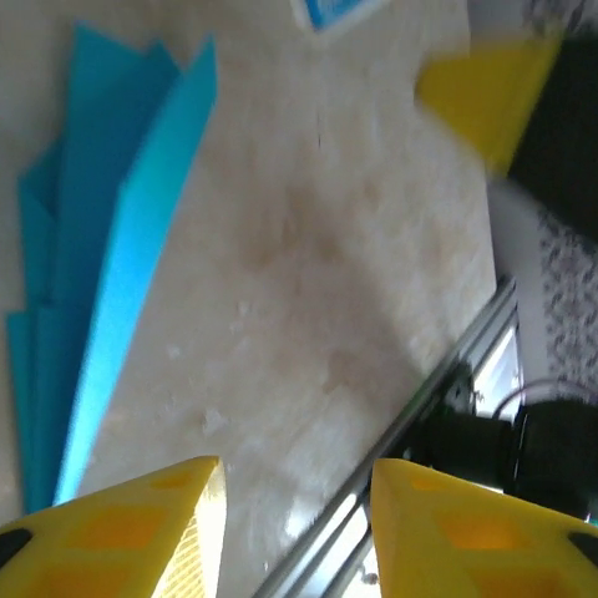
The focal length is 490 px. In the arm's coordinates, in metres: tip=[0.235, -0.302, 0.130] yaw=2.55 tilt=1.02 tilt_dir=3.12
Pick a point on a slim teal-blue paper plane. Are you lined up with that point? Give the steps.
Slim teal-blue paper plane: at (99, 198)
Going straight down, the gripper lands at: (18, 409)
Offset right in the picture ≈ 0.024 m
Offset up in the picture ≈ 0.075 m
Picture right, in the arm's axes = (cos(yaw), sin(yaw)) = (cos(2.55), sin(2.55)) = (-0.830, 0.558)
Picture up, in the arm's axes = (-sin(yaw), cos(yaw)) = (-0.558, -0.830)
Move = offset right × picture right + offset up × picture up = 0.024 × (-0.830, 0.558) + 0.075 × (-0.558, -0.830) = (-0.062, -0.049) m
New position = tip + move = (0.235, -0.302) + (-0.062, -0.049) = (0.173, -0.351) m
Length of the move = √((-0.062)² + (-0.049)²) = 0.079 m
Lined up (within 0.02 m)? 0.079 ≥ 0.02, so no
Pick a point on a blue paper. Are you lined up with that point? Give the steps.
Blue paper: at (118, 312)
Going straight down, the gripper lands at: (18, 409)
Offset right in the picture ≈ 0.029 m
Offset up in the picture ≈ 0.033 m
Picture right, in the arm's axes = (cos(yaw), sin(yaw)) = (cos(2.55), sin(2.55)) = (-0.830, 0.558)
Picture up, in the arm's axes = (-sin(yaw), cos(yaw)) = (-0.558, -0.830)
Move = offset right × picture right + offset up × picture up = 0.029 × (-0.830, 0.558) + 0.033 × (-0.558, -0.830) = (-0.042, -0.011) m
New position = tip + move = (0.235, -0.302) + (-0.042, -0.011) = (0.193, -0.313) m
Length of the move = √((-0.042)² + (-0.011)²) = 0.043 m
Lined up (within 0.02 m)? 0.043 ≥ 0.02, so no
